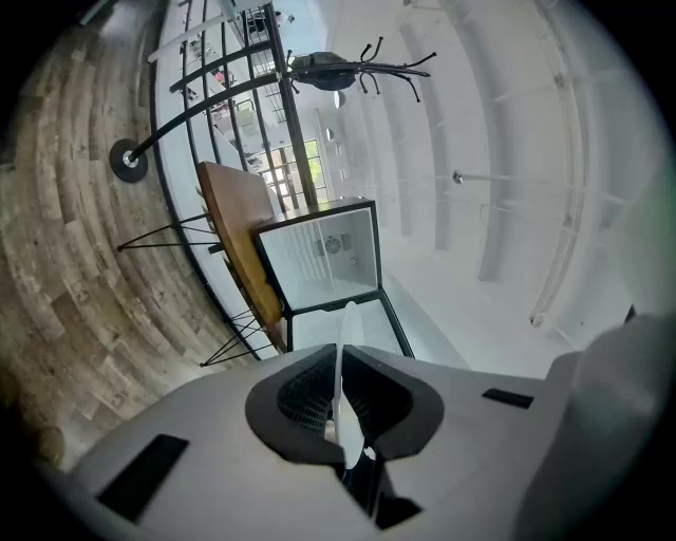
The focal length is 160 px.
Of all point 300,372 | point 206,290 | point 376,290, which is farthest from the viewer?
point 206,290

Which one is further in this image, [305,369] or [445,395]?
[305,369]

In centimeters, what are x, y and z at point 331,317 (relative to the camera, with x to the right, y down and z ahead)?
(-3.5, 22.6, 76.7)

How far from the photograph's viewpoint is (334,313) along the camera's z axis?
78.5 centimetres

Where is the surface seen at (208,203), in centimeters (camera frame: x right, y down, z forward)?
(-43.7, -23.1, 42.6)

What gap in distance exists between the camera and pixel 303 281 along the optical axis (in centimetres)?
103.0

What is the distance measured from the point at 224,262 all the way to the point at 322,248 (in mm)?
1252

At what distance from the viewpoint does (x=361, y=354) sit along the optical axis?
0.088 meters

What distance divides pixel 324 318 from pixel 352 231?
507 mm

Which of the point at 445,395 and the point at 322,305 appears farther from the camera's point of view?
the point at 322,305

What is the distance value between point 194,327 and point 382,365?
1590mm

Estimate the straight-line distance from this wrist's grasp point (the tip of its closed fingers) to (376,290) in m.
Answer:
0.757

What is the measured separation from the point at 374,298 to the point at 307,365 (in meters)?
0.755

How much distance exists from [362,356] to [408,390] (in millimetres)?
35

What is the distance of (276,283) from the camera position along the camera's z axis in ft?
2.510

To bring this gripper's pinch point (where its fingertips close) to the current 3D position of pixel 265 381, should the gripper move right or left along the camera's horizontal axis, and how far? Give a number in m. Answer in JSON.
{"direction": "left", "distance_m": 0.041}

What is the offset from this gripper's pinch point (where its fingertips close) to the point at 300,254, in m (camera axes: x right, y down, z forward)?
(-0.233, -0.159, 0.826)

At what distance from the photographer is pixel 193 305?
3.506 feet

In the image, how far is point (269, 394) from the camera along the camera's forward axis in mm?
52

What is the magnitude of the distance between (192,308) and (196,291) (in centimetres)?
16.3

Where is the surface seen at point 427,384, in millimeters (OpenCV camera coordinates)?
(39, 49, 55)

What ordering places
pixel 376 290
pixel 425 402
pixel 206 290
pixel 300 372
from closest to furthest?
pixel 425 402 → pixel 300 372 → pixel 376 290 → pixel 206 290

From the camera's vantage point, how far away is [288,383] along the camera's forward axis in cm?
6.2

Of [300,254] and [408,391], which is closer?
[408,391]

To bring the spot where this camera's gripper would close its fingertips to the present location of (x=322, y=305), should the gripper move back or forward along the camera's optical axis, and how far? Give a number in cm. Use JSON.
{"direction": "forward", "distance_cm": 73.0}

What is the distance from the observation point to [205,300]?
4.008ft

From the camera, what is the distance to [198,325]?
3.465 feet
